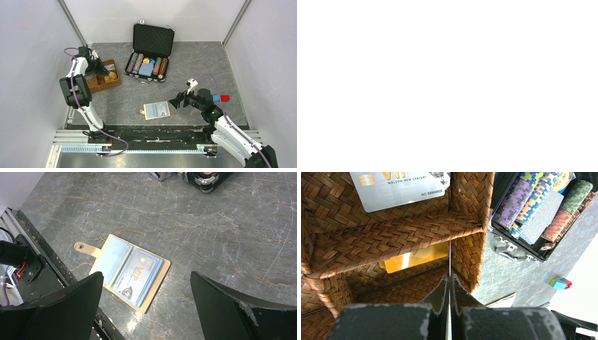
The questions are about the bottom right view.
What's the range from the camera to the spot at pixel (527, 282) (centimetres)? Looks like 52.7 centimetres.
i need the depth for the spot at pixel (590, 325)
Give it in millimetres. Depth: 453 millimetres.
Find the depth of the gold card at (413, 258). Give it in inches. Its depth is about 7.6 inches.
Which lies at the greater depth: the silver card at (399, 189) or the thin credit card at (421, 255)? The more distant is the thin credit card.
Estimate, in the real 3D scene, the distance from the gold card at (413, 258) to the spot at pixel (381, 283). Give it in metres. Just about 0.067 metres.
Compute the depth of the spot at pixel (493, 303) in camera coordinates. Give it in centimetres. About 44.7 centimetres.
